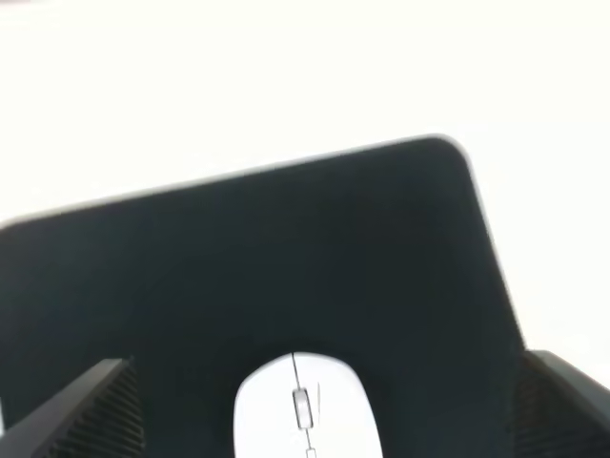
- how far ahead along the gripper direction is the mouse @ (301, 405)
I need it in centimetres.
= 8.2
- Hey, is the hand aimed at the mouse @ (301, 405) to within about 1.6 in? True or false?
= False.
